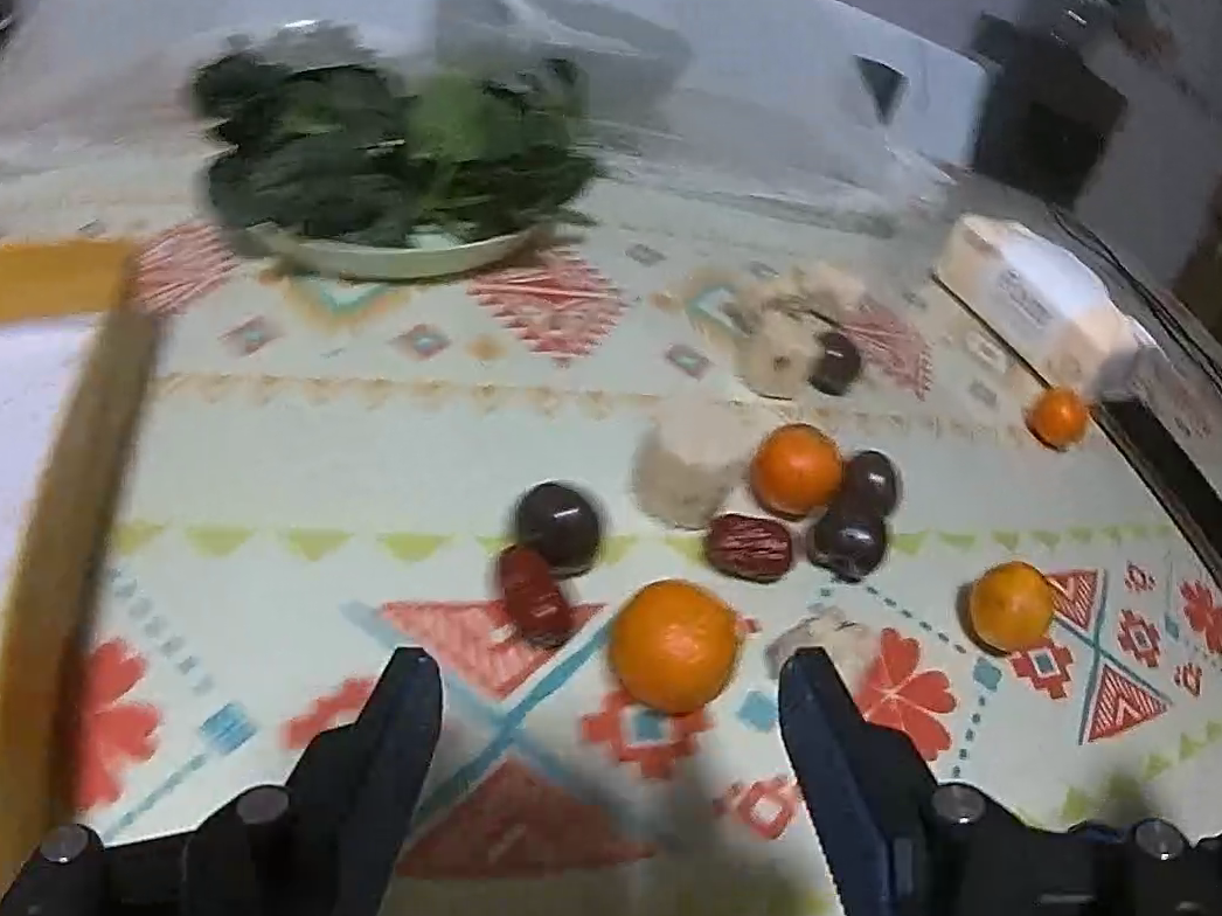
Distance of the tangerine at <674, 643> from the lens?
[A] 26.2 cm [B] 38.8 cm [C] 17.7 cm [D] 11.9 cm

[C]

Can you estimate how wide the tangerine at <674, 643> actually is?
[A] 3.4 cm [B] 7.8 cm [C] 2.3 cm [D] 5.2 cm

[A]

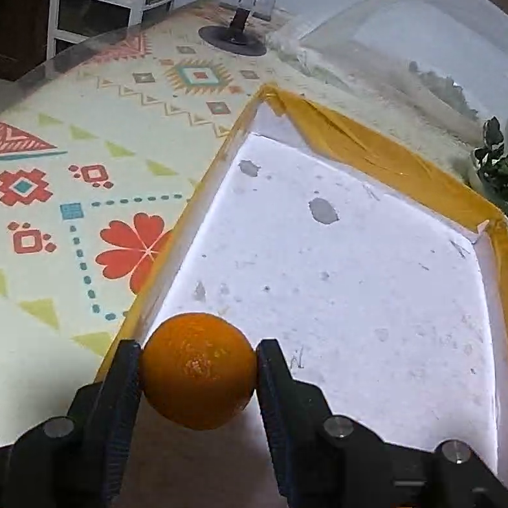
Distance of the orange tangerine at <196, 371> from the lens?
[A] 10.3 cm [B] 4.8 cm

[A]

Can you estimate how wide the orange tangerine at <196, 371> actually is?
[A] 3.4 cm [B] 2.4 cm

[A]

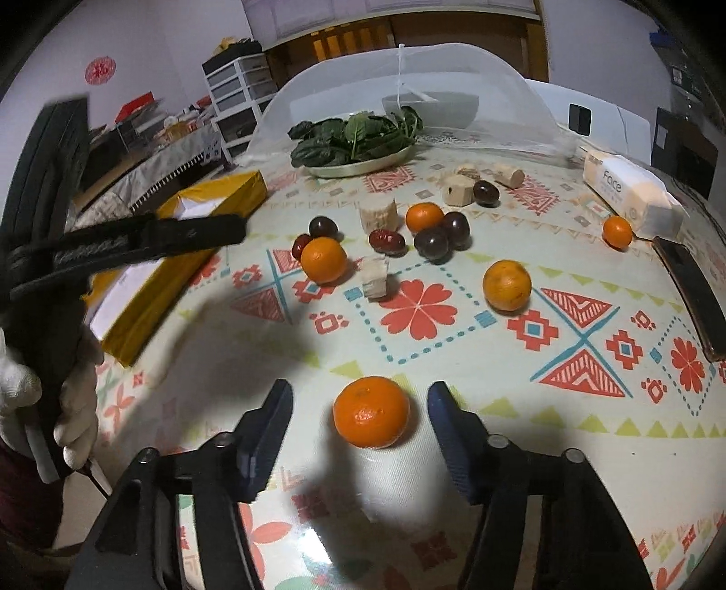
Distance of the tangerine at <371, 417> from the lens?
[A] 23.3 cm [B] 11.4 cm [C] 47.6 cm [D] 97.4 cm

[B]

